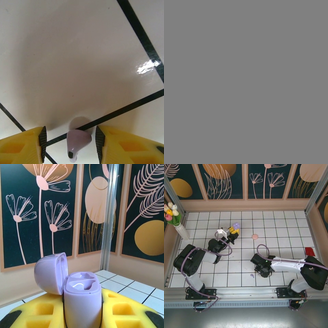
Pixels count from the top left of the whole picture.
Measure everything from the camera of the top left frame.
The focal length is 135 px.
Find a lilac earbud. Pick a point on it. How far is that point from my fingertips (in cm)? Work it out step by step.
Where the fingertips would meet: pixel (71, 133), depth ≈ 9.3 cm
Lilac earbud: pixel (78, 139), depth ≈ 8.7 cm
Ahead = object depth - fingertip depth = 8.7 - 9.3 = -0.6 cm
Right of the fingertips ≈ 0.5 cm
Down from the fingertips ≈ 0.2 cm
Total distance = √(ahead² + right² + down²) = √((-0.6)² + 0.5² + 0.2²) = 0.8 cm
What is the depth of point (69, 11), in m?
0.07
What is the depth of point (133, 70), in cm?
7.1
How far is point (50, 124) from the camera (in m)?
0.10
